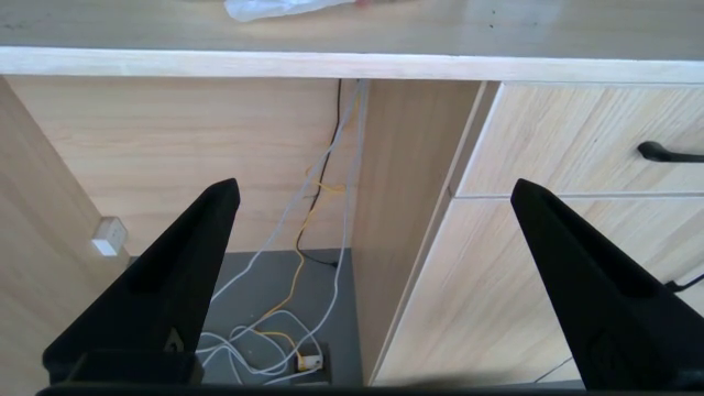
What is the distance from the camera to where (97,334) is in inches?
2.75

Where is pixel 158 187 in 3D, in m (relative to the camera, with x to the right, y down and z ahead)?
(-0.528, -0.055, 0.988)

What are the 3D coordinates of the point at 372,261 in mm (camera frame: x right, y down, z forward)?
(48, 122, 818)

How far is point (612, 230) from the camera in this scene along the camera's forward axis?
0.49 m

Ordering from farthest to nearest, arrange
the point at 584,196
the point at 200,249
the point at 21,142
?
the point at 21,142 → the point at 584,196 → the point at 200,249

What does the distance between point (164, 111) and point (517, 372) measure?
3.359 ft

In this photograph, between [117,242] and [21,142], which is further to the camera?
[117,242]

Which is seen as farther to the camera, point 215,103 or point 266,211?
point 266,211

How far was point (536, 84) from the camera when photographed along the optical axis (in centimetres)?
28.4

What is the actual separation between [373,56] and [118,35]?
7.03 inches

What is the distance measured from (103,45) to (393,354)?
2.127 feet

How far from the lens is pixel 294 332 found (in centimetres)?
107.2

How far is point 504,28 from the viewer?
0.28 meters

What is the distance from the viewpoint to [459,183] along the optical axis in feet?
1.20

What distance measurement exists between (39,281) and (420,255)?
2.918ft

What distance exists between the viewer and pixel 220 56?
24.7 centimetres

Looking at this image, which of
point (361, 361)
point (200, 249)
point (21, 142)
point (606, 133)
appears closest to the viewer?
point (200, 249)

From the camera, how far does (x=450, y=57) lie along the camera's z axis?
25.8 cm

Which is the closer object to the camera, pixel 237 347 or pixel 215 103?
pixel 215 103

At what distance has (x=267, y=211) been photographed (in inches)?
42.63

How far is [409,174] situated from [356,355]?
72.4 centimetres

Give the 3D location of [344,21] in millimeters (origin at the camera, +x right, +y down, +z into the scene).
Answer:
(-5, -142, 273)

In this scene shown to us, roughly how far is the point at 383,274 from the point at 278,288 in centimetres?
54.8
